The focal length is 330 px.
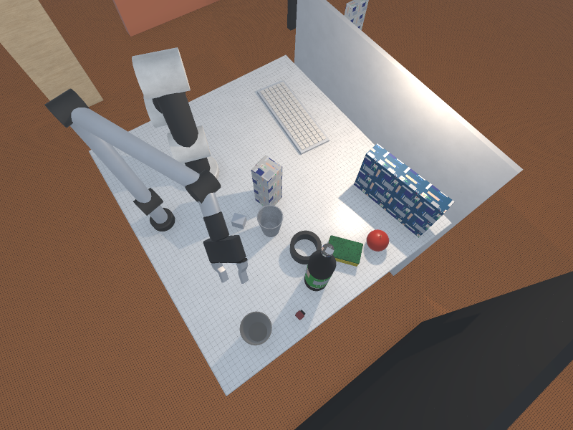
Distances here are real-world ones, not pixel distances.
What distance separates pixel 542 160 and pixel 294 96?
1966 millimetres

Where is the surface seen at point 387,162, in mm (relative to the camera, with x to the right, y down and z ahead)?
(314, -164, 1045)

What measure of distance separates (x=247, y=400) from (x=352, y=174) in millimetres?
1237

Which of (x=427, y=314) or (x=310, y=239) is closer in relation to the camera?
(x=310, y=239)

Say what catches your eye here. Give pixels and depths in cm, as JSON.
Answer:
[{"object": "keyboard", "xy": [293, 117], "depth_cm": 134.3}, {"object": "sponge", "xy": [346, 250], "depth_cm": 109.1}, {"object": "cup", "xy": [256, 328], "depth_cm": 101.5}]

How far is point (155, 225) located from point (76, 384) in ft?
3.856

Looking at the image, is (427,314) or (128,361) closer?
(128,361)

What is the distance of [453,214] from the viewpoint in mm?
1238

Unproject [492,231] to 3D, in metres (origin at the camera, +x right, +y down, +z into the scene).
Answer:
(1.279, 0.105, 2.078)

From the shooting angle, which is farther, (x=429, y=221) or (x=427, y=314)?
(x=427, y=314)

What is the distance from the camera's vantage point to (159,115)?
100.3cm

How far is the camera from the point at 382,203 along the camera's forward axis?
117.8 centimetres

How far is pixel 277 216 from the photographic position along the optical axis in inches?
43.86

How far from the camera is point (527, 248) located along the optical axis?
203.7 cm

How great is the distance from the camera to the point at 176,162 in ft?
2.600

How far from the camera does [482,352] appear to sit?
82.4 centimetres

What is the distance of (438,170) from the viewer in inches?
46.46

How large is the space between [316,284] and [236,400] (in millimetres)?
1043
